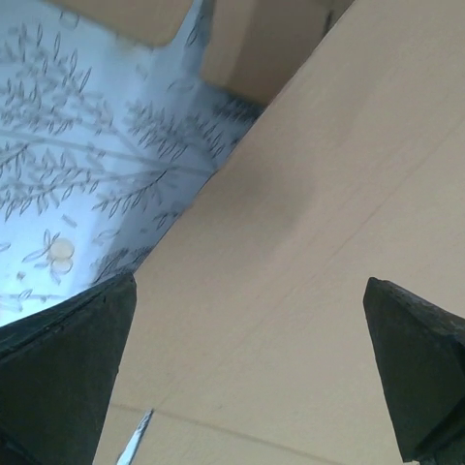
> Relative to the gripper, how far over to the left or right is the sheet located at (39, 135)?
I'd say 3.4 inches to the left.
> How far left or right of the fingertips is the cardboard located at (444, 169)?
Roughly 4.1 inches to the right.
> What is the remaining forward travel for the fingers to reach the sheet?
2.4 inches along the approach axis.
> Along the gripper's forward direction, how far do the fingertips have left to the cardboard located at (444, 169)?
3.5 inches.
